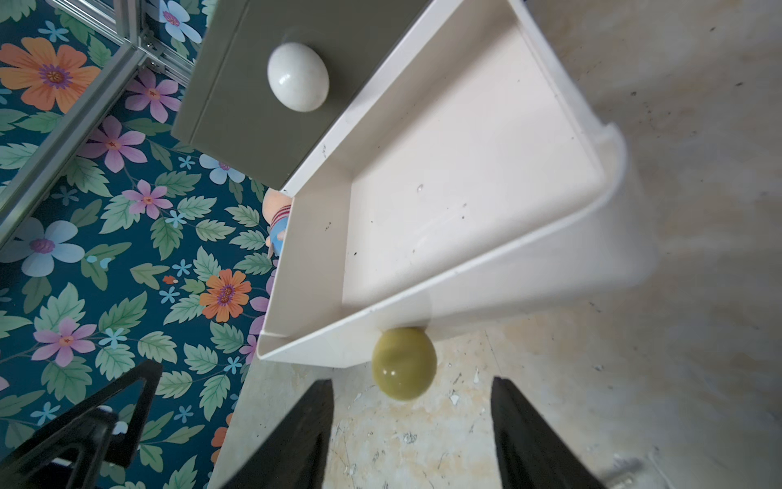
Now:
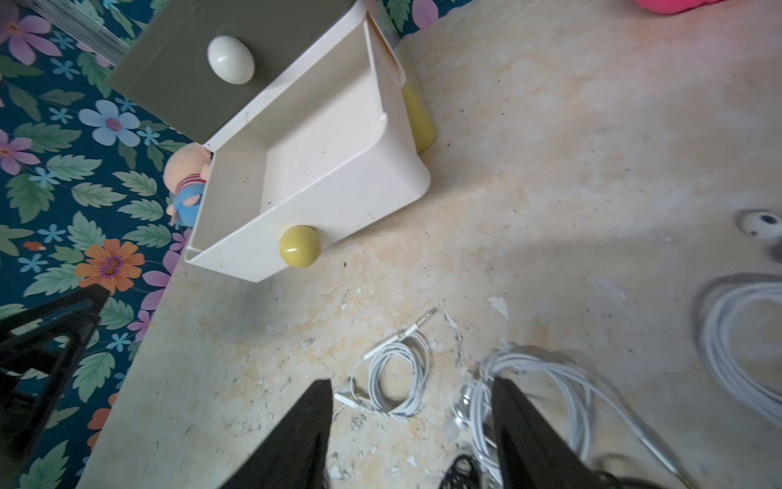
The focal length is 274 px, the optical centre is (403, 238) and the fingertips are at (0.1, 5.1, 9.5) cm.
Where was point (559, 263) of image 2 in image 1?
out of view
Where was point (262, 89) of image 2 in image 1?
[342, 111]
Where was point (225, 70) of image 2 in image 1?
[291, 94]
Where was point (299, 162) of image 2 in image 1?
[390, 199]
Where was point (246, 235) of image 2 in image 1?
[325, 337]
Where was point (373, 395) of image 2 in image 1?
out of view
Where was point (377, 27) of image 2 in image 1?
out of view
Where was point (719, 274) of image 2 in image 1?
out of view
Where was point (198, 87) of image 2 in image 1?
[266, 122]
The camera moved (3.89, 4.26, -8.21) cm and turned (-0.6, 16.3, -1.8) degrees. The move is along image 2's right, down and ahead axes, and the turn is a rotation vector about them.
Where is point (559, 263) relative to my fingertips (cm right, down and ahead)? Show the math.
Match in image 1: out of view, so can't triangulate
Depth ≈ 20.2 cm
Right of the camera = (x - centre x) × depth / focal length = (559 - 403) × 20.2 / 274 = 11.5 cm
Down from the camera = (y - centre y) × depth / focal length = (263 - 238) × 20.2 / 274 = 1.8 cm
From the fingertips = (right, down, depth) - fingertips = (11.5, 1.8, 20.2) - (0.1, 5.1, 9.5) = (11.4, -3.3, 10.7) cm
Is that point where the fingertips would close? no
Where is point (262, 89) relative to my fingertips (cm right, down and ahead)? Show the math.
Match in image 1: (342, 111)
Lens distortion: small
Corrected for the turn = (342, 111) rotated by (0.6, -16.3, 1.8) degrees = (256, 90)
Parallax in x = 256 - 262 = -6 px, too small to triangulate
Depth ≈ 23.1 cm
Right of the camera ≈ -11.9 cm
Down from the camera ≈ -11.8 cm
From the fingertips = (right, down, depth) - fingertips = (-11.9, -11.8, 23.1) - (0.1, 5.1, 9.5) = (-12.0, -16.9, 13.6) cm
Is that point where the fingertips would close? no
